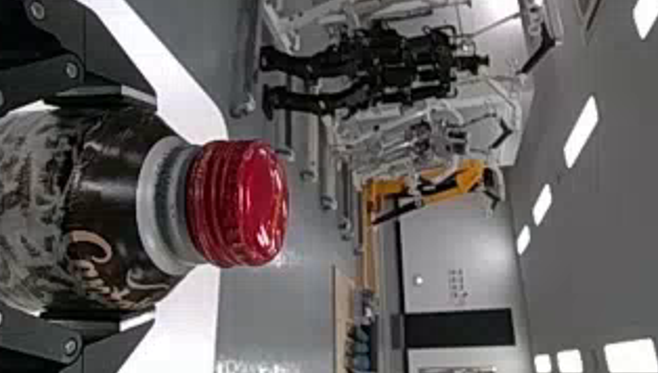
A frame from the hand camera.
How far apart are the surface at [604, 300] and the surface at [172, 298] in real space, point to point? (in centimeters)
560 centimeters

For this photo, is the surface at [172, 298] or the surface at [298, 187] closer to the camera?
the surface at [172, 298]

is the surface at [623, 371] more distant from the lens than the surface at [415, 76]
yes

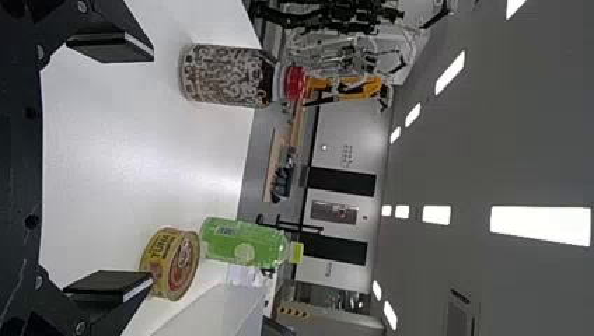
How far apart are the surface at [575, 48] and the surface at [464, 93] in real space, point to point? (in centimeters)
231 centimeters

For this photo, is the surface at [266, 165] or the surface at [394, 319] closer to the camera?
the surface at [266, 165]

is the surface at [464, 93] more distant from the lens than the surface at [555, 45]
yes

